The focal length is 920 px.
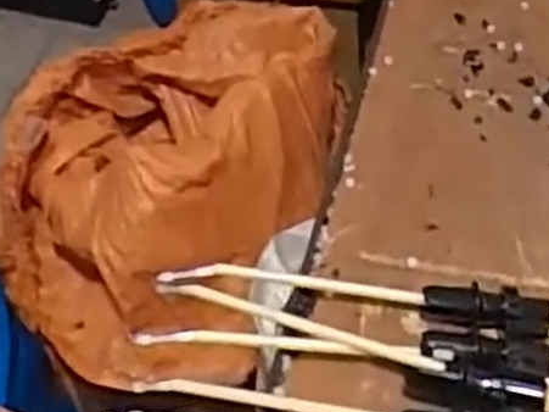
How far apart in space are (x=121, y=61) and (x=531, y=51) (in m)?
0.432

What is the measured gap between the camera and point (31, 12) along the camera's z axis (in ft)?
5.641

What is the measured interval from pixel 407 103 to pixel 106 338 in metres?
0.384

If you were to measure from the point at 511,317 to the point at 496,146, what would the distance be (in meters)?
0.138

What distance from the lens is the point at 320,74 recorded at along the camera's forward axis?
83.1cm

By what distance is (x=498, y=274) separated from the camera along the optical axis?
1.648 feet

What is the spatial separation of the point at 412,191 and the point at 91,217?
34.3 centimetres

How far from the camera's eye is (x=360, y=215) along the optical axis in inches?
21.14

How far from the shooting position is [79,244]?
2.644 feet

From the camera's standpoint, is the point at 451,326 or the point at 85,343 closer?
the point at 451,326

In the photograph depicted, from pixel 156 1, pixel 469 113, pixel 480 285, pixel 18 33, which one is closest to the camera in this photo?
pixel 480 285

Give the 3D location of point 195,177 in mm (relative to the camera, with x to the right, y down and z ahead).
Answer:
(-63, -24, 756)

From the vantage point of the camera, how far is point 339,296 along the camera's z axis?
0.496m

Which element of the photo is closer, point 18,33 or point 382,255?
point 382,255

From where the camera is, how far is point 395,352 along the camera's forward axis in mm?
458

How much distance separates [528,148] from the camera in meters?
0.563

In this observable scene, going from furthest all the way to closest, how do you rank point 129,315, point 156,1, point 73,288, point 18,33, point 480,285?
point 18,33, point 156,1, point 73,288, point 129,315, point 480,285

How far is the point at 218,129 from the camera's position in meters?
0.789

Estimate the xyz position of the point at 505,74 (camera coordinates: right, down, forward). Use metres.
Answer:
(0.157, -0.088, 0.607)

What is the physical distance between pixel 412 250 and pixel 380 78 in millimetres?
140

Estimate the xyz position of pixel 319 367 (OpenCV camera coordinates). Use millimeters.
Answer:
(24, 82, 477)

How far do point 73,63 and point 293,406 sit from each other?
0.520 metres

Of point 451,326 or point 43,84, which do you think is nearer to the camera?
point 451,326
